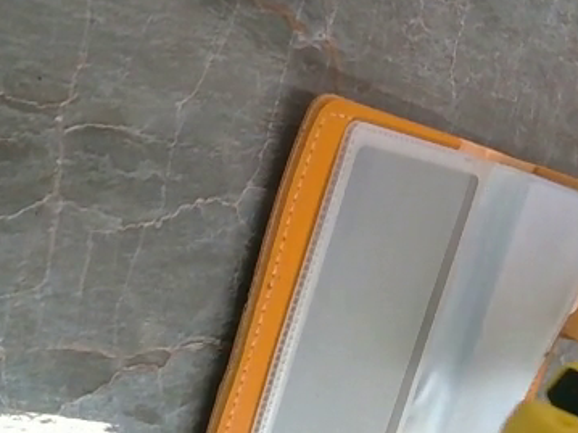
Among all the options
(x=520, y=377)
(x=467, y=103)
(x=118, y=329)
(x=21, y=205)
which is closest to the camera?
(x=21, y=205)

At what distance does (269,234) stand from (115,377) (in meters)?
0.045

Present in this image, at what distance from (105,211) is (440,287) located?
102 mm

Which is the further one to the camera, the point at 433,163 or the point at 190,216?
the point at 433,163

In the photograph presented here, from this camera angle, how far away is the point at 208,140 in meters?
0.132

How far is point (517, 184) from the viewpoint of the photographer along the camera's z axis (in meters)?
0.191

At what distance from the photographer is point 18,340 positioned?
0.393 feet

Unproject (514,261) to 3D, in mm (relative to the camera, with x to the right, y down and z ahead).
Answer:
(71, 14, 200)

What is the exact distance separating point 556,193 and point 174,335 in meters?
0.131

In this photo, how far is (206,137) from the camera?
13.1 centimetres

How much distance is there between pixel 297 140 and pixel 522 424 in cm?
10.5

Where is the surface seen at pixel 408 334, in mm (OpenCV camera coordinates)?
(34, 33, 180)

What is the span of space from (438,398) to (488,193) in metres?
0.065

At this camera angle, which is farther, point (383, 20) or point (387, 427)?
point (387, 427)

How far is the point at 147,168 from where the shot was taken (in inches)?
4.93

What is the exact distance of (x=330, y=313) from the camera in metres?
0.157

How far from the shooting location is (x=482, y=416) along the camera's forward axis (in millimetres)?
219

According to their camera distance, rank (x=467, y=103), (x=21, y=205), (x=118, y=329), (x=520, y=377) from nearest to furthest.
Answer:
(x=21, y=205) < (x=118, y=329) < (x=467, y=103) < (x=520, y=377)

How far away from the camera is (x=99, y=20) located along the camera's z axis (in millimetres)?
110

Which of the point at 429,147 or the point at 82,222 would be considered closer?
the point at 82,222

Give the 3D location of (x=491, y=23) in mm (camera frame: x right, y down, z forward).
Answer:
(58, -55, 178)

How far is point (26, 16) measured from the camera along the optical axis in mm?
103

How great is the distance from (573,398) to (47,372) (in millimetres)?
164
